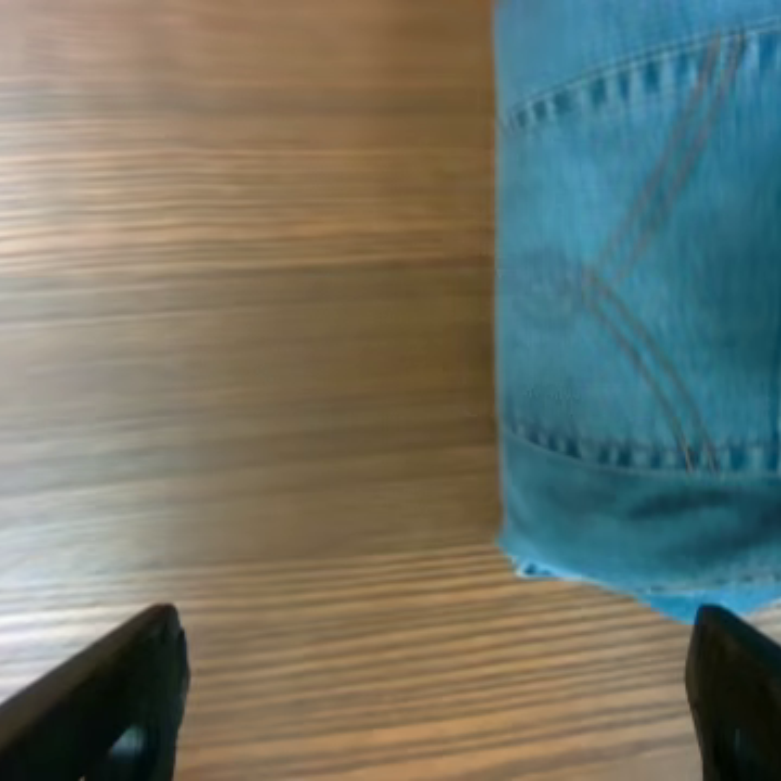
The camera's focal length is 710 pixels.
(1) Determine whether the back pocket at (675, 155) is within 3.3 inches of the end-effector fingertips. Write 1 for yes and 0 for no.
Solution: 0
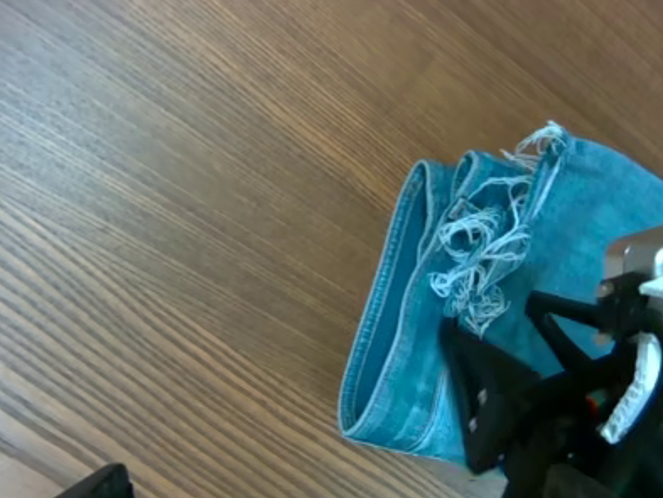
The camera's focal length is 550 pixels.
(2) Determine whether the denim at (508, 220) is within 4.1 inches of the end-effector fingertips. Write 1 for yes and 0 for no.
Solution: 0
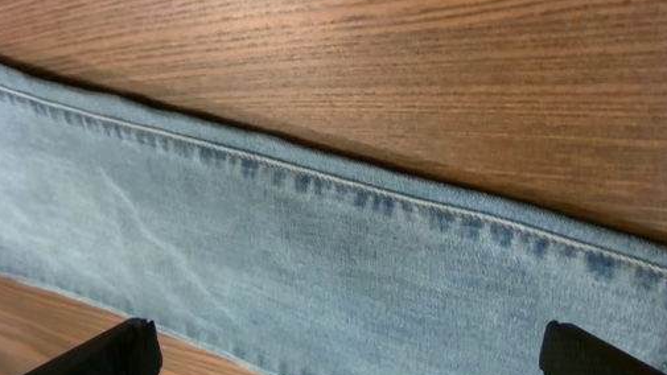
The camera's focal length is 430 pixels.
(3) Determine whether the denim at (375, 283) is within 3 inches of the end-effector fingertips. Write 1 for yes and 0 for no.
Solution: 0
